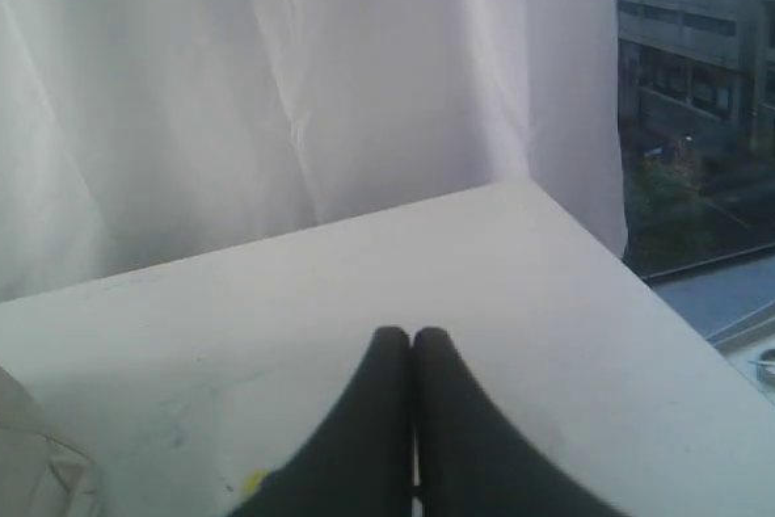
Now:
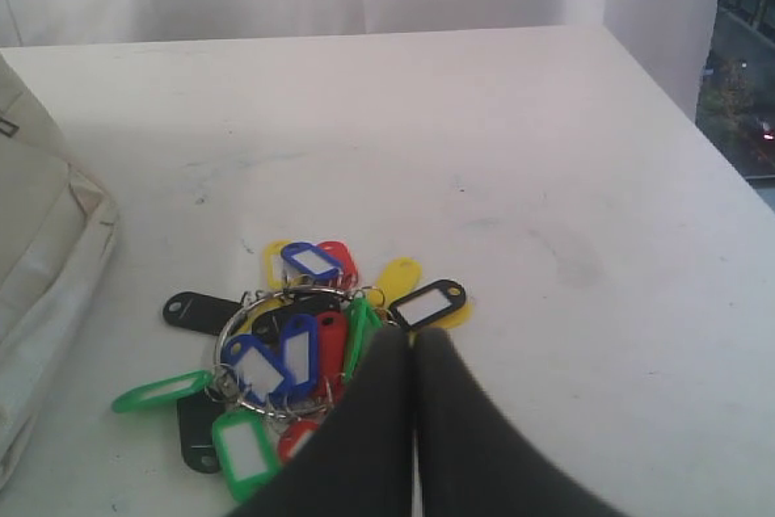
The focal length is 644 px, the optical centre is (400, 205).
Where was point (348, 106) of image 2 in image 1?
[307, 308]
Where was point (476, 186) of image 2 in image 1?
hidden
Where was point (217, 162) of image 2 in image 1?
[189, 394]
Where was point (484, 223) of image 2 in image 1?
hidden
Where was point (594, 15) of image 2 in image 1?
[519, 167]
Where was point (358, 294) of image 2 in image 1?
hidden
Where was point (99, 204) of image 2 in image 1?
[80, 474]
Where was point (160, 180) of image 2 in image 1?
[136, 426]
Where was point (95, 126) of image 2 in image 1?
[68, 378]
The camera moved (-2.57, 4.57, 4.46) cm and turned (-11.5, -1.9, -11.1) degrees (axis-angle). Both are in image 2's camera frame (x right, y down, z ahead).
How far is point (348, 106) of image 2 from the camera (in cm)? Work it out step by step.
In image 1: (307, 308)
Lens distortion: small
Without the rotation = (307, 308) rotated by (11.5, 1.9, 11.1) degrees = (324, 161)
Shift in y = 161 - 106 = 55 px
Pixels from centre = 161 - 205 = -44 px
Depth = (focal length * move down - pixels from centre * move ahead) / shift = (644 * 4.57 - (-44) * 4.46) / 55 = (2943.08 - (-196.24)) / 55 = 3139.32 / 55 = 57.1 cm
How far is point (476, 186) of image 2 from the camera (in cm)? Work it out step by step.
In image 1: hidden, so can't triangulate
Depth by eye ≈ 46.6 cm
